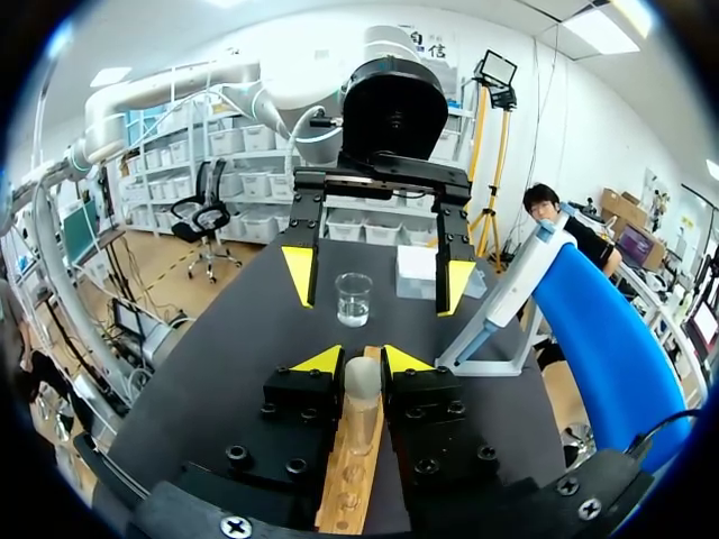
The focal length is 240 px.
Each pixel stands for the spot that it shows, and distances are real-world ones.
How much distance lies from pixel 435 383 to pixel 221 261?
2357 mm

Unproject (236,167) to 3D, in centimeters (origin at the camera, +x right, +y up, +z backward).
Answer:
(-141.7, 104.7, -220.8)

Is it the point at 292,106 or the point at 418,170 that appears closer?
the point at 418,170

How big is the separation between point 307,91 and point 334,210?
6.296 feet

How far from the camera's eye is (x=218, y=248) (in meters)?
2.18

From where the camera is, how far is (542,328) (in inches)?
56.24

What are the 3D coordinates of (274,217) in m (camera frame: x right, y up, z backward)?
(-0.819, 0.411, -2.036)

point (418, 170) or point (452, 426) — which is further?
point (418, 170)

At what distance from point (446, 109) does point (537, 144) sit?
2592 millimetres

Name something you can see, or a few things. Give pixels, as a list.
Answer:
- test tube (362, 395)
- beaker (354, 299)

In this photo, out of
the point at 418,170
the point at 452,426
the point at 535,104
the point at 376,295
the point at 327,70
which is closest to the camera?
the point at 452,426

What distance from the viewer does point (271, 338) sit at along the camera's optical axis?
1.273 feet

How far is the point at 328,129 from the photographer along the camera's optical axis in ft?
0.97

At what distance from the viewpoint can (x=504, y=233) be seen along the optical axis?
2216mm

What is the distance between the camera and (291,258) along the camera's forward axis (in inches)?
5.46

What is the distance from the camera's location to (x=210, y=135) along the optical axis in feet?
5.24

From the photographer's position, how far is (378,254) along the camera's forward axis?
2.228 feet

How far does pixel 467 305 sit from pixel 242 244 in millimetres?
2365
